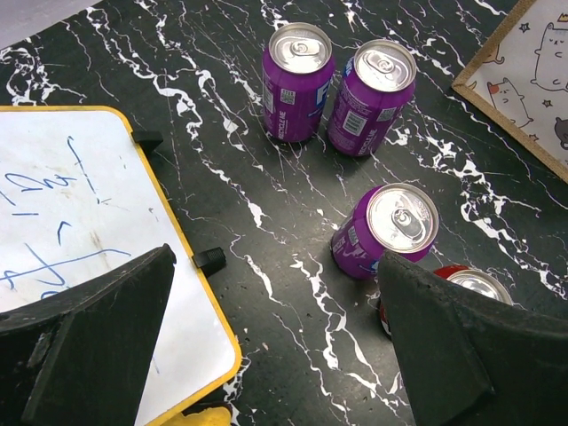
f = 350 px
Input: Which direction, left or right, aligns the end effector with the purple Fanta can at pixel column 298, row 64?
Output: Right.
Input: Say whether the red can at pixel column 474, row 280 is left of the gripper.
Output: No.
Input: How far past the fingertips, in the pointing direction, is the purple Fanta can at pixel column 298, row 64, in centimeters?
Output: 20.4 centimeters.
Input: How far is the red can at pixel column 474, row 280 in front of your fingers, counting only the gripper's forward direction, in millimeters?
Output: 40 millimeters.
